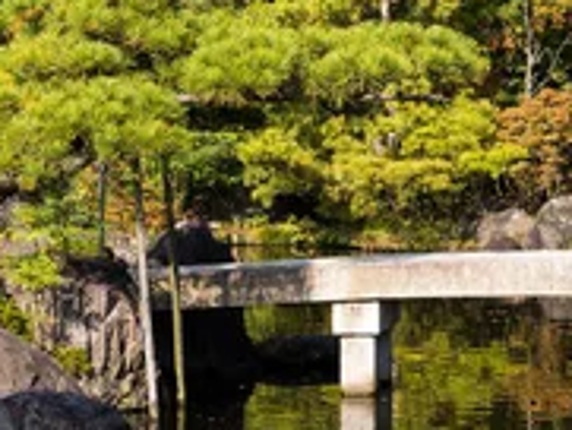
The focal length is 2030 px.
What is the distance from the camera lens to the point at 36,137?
22.6 m

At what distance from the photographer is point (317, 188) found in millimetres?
41973

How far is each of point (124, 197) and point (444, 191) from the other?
21.2ft

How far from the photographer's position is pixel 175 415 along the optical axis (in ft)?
82.7

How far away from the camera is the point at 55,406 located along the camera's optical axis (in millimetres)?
21266

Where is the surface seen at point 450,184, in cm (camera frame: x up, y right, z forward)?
(59, 325, 4020)

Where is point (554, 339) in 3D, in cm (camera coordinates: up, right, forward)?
(-200, 428, 3222)

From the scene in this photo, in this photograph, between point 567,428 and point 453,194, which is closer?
point 567,428

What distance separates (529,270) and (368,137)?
15.4m

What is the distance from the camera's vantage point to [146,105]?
2254cm

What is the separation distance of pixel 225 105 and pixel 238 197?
20798mm

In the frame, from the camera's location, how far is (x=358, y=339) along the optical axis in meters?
26.4

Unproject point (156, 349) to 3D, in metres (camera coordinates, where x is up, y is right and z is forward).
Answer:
(-1.77, -1.69, 27.12)

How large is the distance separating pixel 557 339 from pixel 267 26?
33.4ft

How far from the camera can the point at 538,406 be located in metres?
25.9

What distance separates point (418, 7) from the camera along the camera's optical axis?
132 ft

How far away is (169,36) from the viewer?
23363 millimetres

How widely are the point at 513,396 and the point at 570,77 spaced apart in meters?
21.7

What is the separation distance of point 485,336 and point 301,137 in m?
9.50
